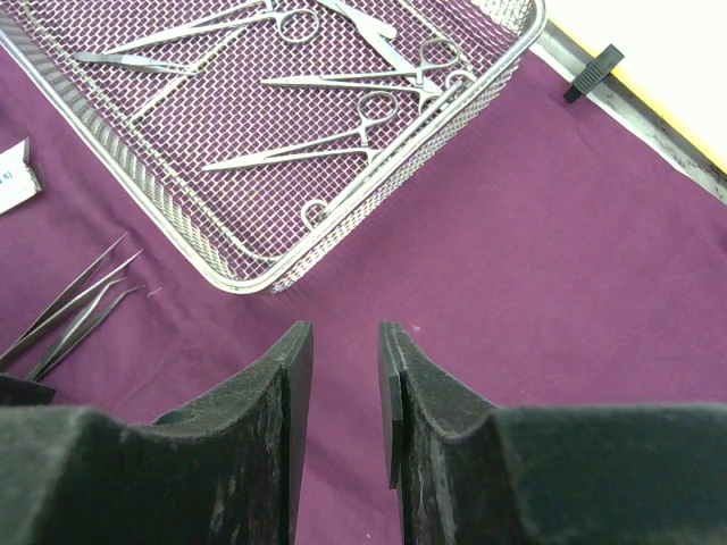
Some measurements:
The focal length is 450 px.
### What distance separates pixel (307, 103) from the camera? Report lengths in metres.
0.314 meters.

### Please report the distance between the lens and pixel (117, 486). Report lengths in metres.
0.036 meters.

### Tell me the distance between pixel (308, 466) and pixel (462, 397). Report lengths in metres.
0.224 meters.

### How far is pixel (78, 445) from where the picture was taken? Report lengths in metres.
0.032 meters.

